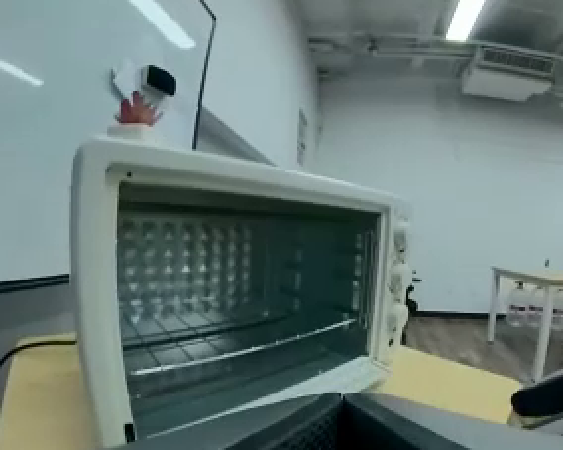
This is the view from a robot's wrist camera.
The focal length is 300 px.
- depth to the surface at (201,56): 946 millimeters.
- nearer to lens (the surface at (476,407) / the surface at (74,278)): The surface at (74,278).
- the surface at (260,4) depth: 1687 millimeters.
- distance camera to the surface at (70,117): 534 millimeters.
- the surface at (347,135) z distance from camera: 3508 millimeters.
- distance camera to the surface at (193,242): 474 millimeters.
